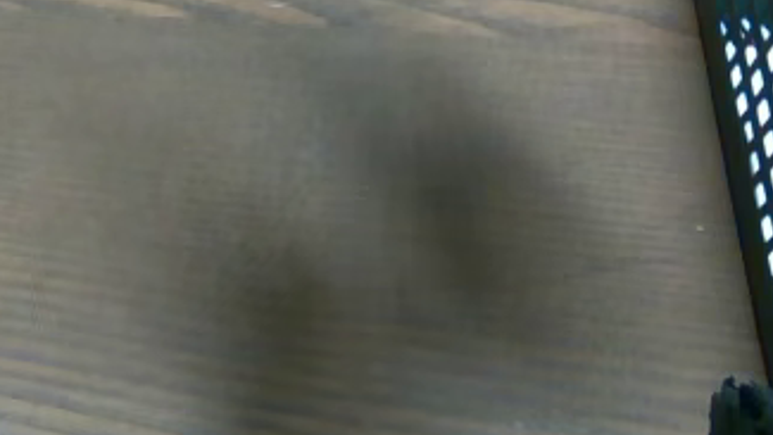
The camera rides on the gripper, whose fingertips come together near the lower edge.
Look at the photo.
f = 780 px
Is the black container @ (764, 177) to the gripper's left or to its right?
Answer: right
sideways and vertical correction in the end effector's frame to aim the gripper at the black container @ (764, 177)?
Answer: 5.7 inches right / 2.0 inches down
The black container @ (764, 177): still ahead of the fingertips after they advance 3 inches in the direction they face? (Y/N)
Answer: Y
